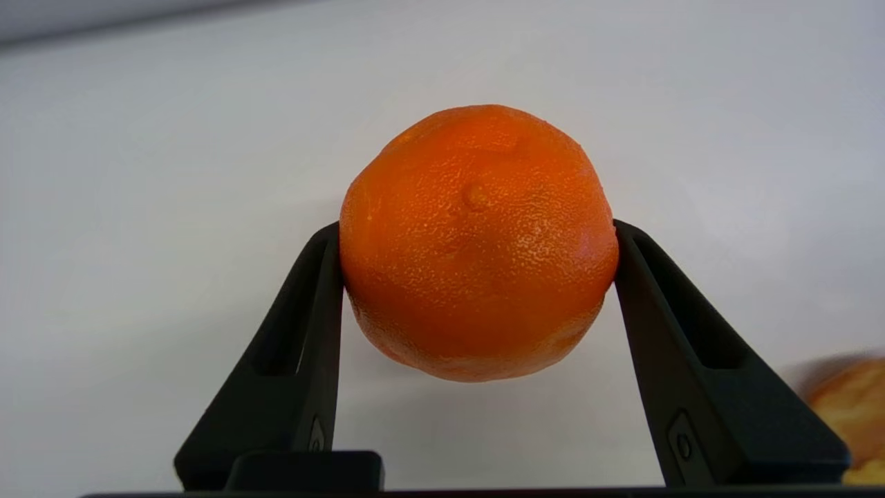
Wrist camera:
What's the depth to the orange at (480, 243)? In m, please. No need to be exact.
0.09 meters

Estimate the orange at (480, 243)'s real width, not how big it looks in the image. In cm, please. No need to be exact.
6 centimeters

